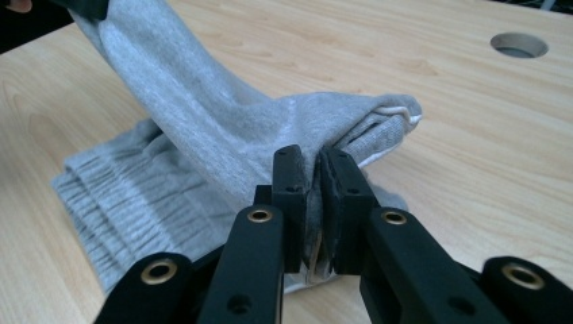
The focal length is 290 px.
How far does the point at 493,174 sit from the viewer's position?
0.20m

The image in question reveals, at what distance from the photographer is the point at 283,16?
393mm

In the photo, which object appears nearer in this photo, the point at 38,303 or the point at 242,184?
the point at 242,184

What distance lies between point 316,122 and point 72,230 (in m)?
0.20

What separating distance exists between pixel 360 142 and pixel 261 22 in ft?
1.06

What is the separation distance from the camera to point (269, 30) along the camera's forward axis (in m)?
0.37

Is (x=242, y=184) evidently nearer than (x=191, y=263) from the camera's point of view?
No

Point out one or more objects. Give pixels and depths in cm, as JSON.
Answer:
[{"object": "ribbed hem", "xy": [102, 196], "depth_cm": 21.7}, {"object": "garment", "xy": [203, 115], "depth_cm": 15.0}]

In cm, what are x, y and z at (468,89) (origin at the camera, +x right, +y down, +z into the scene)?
(16.4, -6.5, 26.3)

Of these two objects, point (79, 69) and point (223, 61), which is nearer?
point (223, 61)

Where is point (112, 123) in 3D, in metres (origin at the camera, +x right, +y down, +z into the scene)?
(-0.172, -0.038, 0.289)

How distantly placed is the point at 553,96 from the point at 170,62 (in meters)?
0.30

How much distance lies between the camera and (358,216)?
77mm

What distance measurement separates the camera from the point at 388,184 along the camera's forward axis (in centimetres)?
21.0

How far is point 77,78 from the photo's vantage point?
0.35m

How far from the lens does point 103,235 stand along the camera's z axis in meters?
0.20

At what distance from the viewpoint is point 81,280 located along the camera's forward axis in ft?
0.62

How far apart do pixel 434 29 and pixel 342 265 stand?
1.141 ft
